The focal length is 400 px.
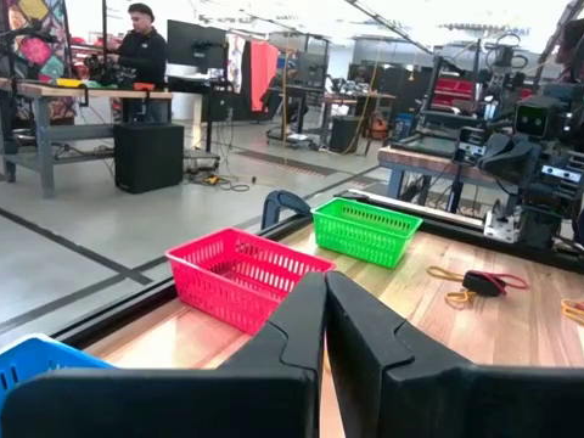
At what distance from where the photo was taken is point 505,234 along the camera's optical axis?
0.720 m

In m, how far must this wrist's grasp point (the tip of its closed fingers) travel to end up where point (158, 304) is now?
0.345

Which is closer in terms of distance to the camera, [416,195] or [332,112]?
[416,195]

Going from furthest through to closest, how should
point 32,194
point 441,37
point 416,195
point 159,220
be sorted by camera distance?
point 441,37 → point 32,194 → point 159,220 → point 416,195

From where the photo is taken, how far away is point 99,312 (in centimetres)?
36.4

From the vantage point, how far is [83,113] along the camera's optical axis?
158.81 inches

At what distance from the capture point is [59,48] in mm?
3415

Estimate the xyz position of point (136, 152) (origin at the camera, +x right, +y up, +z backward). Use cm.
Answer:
(-132.5, 56.6, -335.3)

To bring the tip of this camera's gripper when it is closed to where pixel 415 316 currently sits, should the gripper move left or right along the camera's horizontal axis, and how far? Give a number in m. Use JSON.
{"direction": "right", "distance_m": 0.134}

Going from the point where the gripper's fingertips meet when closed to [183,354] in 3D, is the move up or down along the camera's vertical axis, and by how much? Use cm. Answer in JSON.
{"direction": "down", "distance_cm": 10.1}

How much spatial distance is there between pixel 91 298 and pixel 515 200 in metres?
1.848

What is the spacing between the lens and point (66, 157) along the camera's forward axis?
353.0 centimetres

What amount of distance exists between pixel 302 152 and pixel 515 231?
498.7cm

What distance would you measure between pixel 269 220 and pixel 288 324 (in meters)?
0.674

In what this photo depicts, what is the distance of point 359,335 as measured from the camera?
0.071m

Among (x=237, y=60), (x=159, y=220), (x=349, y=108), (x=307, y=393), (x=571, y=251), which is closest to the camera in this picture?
(x=307, y=393)

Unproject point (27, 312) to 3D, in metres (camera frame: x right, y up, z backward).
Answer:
(-1.183, -0.416, -1.737)

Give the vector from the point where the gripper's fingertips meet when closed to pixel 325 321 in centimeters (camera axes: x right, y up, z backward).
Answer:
(-0.3, -0.2, 2.6)

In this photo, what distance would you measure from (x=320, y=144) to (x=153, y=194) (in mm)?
2787

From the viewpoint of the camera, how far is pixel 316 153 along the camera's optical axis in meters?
5.575

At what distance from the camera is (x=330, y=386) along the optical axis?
33.4cm

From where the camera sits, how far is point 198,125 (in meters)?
5.055

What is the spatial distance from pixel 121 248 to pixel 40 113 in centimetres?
139.0

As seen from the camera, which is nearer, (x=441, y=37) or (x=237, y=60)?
(x=441, y=37)

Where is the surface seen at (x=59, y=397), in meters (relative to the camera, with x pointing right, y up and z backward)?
(-0.021, -0.016, -0.035)

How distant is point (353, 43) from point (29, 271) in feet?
14.519

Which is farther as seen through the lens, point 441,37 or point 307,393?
point 441,37
